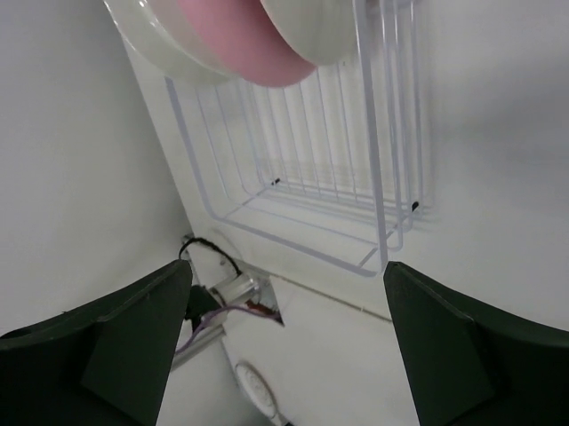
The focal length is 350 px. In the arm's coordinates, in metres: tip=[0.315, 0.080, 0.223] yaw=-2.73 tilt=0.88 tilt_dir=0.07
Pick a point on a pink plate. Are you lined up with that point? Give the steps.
Pink plate: at (236, 28)
Spot straight below the gripper: (507, 133)
Offset right in the image ≈ -0.119 m
Offset up in the image ≈ 0.077 m
Image right, in the arm's axes = (cos(yaw), sin(yaw)) = (cos(-2.73), sin(-2.73)) = (-0.916, -0.400)
Image up, in the arm's axes = (-sin(yaw), cos(yaw)) = (0.400, -0.916)
Move = offset right × image right + offset up × image up = -0.119 × (-0.916, -0.400) + 0.077 × (0.400, -0.916) = (0.140, -0.023) m
New position = tip + move = (0.315, 0.080) + (0.140, -0.023) = (0.455, 0.057) m
Length of the move = √(0.140² + (-0.023)²) = 0.142 m
Lined up (within 0.02 m)? 0.142 ≥ 0.02, so no
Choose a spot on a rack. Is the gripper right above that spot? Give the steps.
Rack: at (308, 166)
Spot straight below the gripper: (507, 133)
Offset right in the image ≈ -0.223 m
Offset up in the image ≈ -0.110 m
Image right, in the arm's axes = (cos(yaw), sin(yaw)) = (cos(-2.73), sin(-2.73)) = (-0.916, -0.400)
Image up, in the arm's axes = (-sin(yaw), cos(yaw)) = (0.400, -0.916)
Move = offset right × image right + offset up × image up = -0.223 × (-0.916, -0.400) + (-0.110) × (0.400, -0.916) = (0.160, 0.190) m
New position = tip + move = (0.315, 0.080) + (0.160, 0.190) = (0.475, 0.270) m
Length of the move = √(0.160² + 0.190²) = 0.248 m
Lined up (within 0.02 m)? 0.248 ≥ 0.02, so no
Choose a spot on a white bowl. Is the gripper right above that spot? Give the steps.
White bowl: at (135, 19)
Spot straight below the gripper: (507, 133)
Offset right in the image ≈ -0.273 m
Offset up in the image ≈ 0.074 m
Image right, in the arm's axes = (cos(yaw), sin(yaw)) = (cos(-2.73), sin(-2.73)) = (-0.916, -0.400)
Image up, in the arm's axes = (-sin(yaw), cos(yaw)) = (0.400, -0.916)
Move = offset right × image right + offset up × image up = -0.273 × (-0.916, -0.400) + 0.074 × (0.400, -0.916) = (0.280, 0.041) m
New position = tip + move = (0.315, 0.080) + (0.280, 0.041) = (0.595, 0.121) m
Length of the move = √(0.280² + 0.041²) = 0.283 m
Lined up (within 0.02 m)? 0.283 ≥ 0.02, so no
